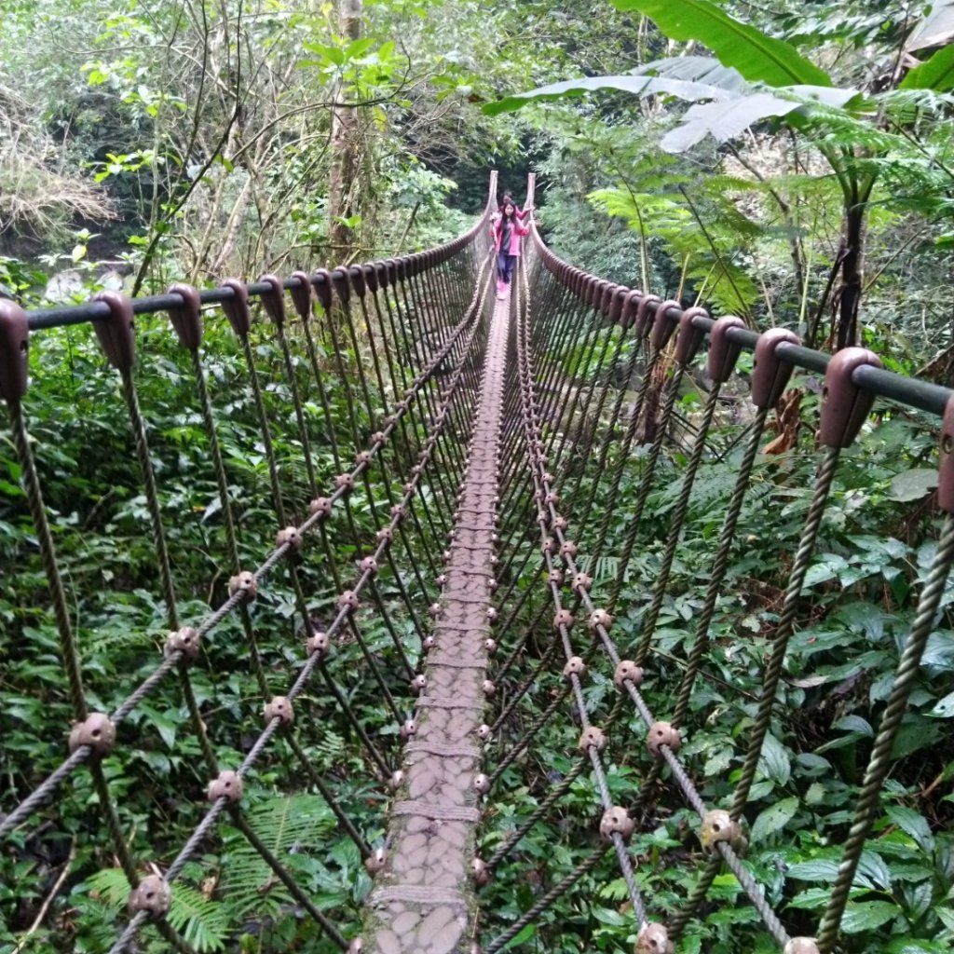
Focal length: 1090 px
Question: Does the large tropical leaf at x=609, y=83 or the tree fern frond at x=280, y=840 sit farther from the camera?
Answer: Given the large tropical leaf at x=609, y=83 and the tree fern frond at x=280, y=840, the farther one from the lens is the large tropical leaf.

